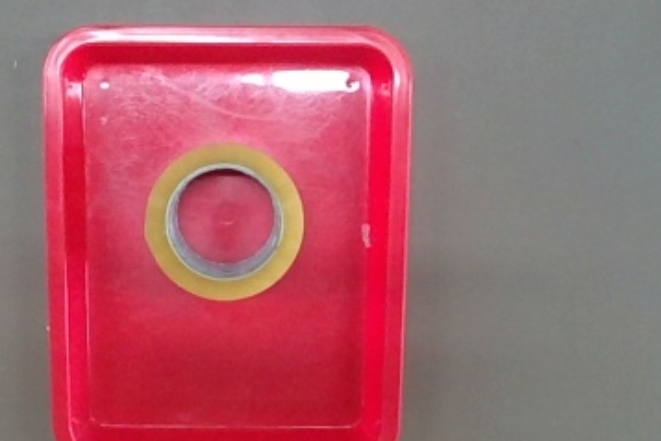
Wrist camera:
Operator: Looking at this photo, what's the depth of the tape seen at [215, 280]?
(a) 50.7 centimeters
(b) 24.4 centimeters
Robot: a
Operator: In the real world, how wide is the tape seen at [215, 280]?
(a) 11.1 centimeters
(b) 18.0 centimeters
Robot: a
